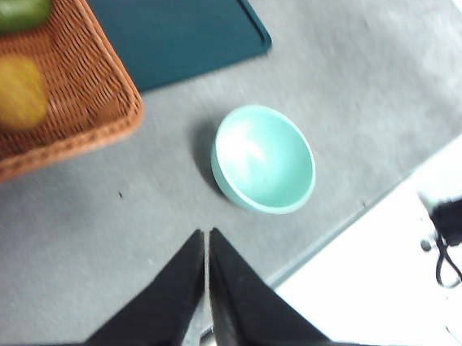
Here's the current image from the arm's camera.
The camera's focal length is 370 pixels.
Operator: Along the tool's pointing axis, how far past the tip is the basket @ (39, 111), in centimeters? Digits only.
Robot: 20.3
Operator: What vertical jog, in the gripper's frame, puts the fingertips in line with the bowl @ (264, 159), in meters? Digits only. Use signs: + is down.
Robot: +0.100
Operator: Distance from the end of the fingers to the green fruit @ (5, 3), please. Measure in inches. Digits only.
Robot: 12.8
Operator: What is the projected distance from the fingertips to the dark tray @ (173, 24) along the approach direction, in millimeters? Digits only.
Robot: 402
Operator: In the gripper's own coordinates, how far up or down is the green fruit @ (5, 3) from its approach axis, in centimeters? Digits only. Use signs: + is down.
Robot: -7.8
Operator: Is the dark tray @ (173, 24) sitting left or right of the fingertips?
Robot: left
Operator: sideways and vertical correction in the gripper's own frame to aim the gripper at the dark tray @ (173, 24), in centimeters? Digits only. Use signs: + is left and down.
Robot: (+4.5, -5.7)
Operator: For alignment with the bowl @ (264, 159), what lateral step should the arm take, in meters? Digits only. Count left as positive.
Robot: -0.070
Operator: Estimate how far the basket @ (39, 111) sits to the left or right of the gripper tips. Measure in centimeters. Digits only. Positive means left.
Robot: +14.4
